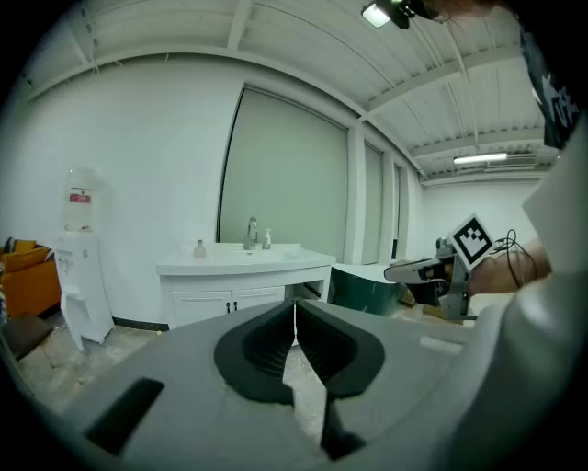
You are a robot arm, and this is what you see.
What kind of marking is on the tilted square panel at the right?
It has a black-and-white square marker pattern, with a black square inside a white border.

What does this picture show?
A fisheye view over a gripper shows a white room with a sink cabinet, a water dispenser by the left wall, and part of a person with a device at the right.

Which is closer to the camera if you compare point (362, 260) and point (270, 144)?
Point (270, 144)

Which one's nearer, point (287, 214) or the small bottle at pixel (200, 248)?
The small bottle at pixel (200, 248)

